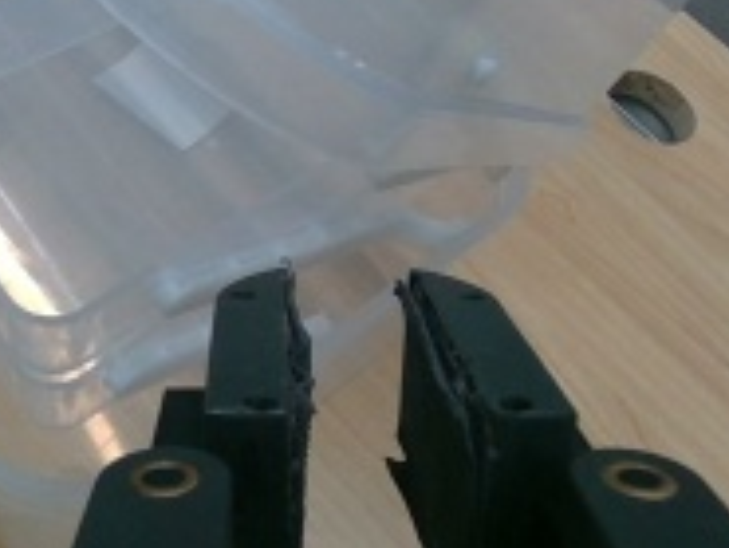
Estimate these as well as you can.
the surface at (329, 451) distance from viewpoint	0.308 m.
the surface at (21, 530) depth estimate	0.260 m.
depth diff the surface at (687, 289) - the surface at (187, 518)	0.336 m.
